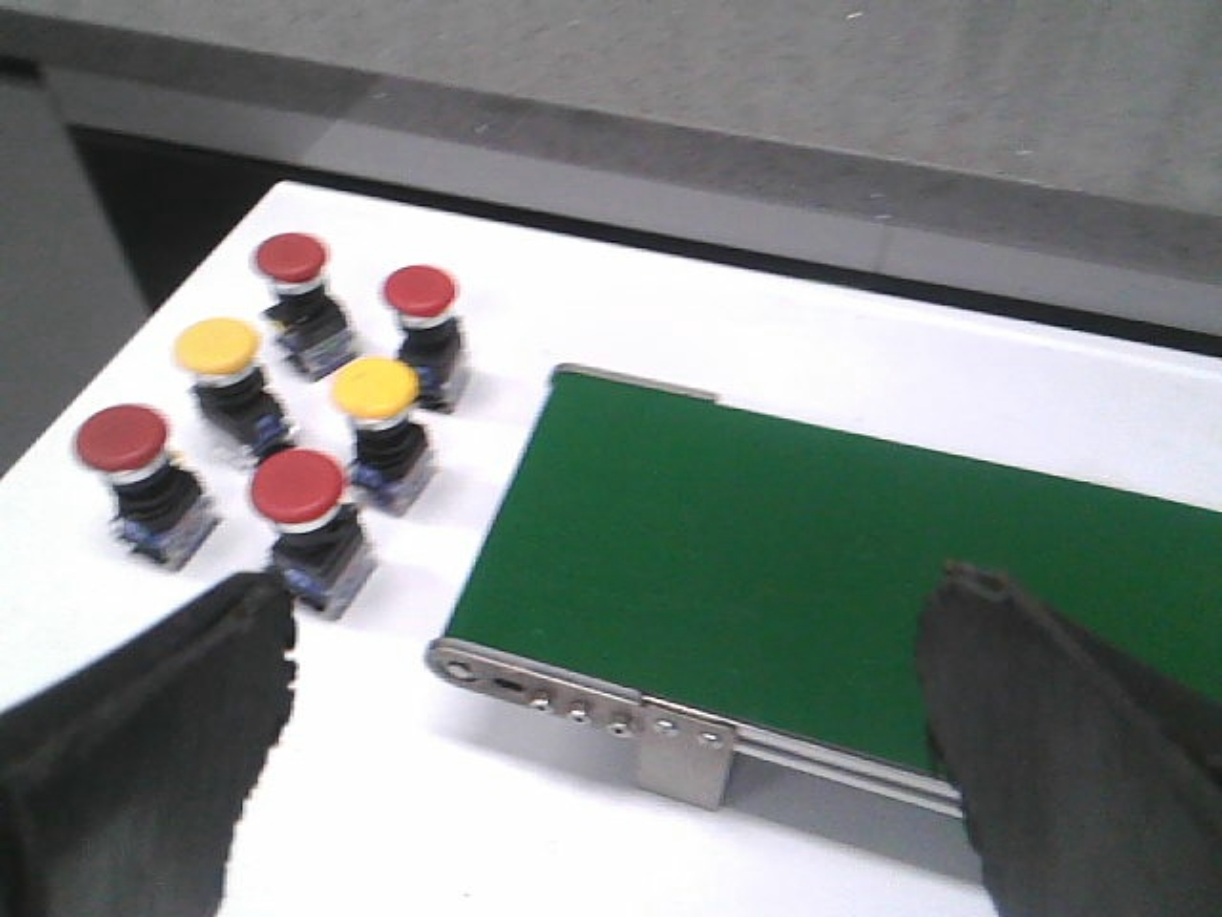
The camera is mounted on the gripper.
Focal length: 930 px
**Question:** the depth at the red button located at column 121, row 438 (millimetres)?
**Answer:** 394 millimeters

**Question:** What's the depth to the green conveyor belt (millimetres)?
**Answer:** 371 millimeters

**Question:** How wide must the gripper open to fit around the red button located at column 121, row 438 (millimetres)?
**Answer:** 36 millimeters

